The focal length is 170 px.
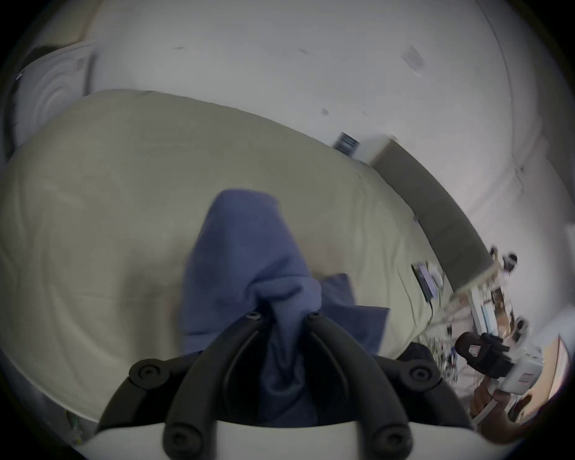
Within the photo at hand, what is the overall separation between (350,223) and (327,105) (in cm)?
87.4

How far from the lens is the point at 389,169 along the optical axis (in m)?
1.07

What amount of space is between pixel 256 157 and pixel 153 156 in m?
0.31

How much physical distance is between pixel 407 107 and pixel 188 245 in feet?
5.35

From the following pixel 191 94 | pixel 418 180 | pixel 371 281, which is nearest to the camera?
pixel 371 281

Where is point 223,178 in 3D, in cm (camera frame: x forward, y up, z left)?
(39.0, 12.3, 15.3)

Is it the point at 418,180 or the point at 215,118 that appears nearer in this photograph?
the point at 215,118

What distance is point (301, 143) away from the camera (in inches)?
34.12

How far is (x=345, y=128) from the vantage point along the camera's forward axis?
1.08m

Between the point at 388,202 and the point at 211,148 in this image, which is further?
the point at 388,202

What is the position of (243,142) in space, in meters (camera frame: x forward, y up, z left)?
(0.565, 0.316, 0.160)

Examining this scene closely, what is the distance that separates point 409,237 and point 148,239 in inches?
39.64

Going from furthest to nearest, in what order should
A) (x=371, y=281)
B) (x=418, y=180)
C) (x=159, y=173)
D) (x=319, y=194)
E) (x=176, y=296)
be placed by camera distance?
(x=418, y=180), (x=319, y=194), (x=371, y=281), (x=159, y=173), (x=176, y=296)

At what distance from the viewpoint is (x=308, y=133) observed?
1.07m

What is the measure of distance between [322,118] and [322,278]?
1082 mm

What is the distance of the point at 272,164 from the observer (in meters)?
0.55

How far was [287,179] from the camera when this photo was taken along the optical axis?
0.53 metres

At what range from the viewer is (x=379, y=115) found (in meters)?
1.00

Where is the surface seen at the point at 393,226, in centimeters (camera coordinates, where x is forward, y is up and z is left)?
(72.5, 1.7, -49.5)

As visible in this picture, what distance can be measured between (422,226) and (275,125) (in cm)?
105.3

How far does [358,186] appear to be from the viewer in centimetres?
81.3

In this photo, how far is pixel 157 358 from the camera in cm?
13.3

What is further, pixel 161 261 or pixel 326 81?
pixel 326 81
